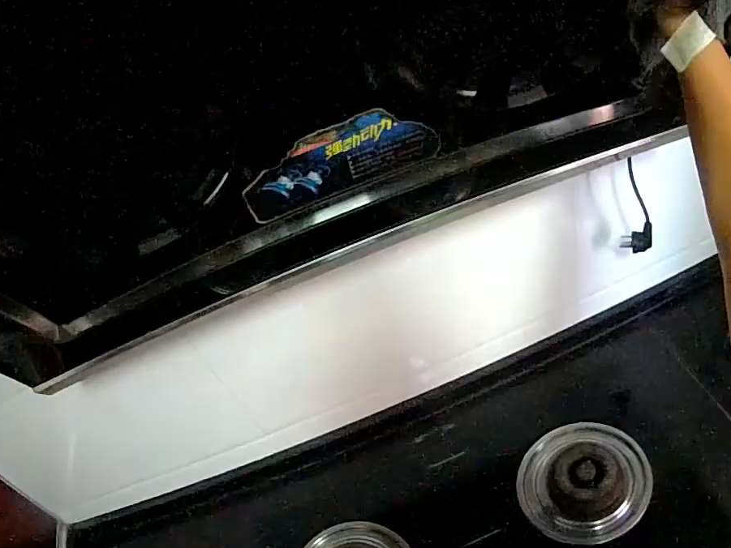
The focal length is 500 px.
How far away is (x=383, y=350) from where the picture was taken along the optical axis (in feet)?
2.56

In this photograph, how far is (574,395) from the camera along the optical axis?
93.7cm

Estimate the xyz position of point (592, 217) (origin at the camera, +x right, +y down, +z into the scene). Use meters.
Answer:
(0.363, -0.095, 0.742)

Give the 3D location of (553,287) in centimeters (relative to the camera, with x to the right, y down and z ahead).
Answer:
(31.6, 2.1, 79.9)

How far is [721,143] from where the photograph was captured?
0.25 m

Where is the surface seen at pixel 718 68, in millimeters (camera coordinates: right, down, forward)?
(229, -144, 251)

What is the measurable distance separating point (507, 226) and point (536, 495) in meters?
0.43

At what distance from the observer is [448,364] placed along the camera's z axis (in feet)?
2.76

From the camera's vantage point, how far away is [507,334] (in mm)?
829

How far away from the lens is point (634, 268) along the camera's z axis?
800 millimetres

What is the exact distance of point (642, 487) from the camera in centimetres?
63.9

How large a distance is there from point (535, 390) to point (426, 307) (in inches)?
14.24

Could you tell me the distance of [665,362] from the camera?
0.90m

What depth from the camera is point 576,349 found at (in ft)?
2.95
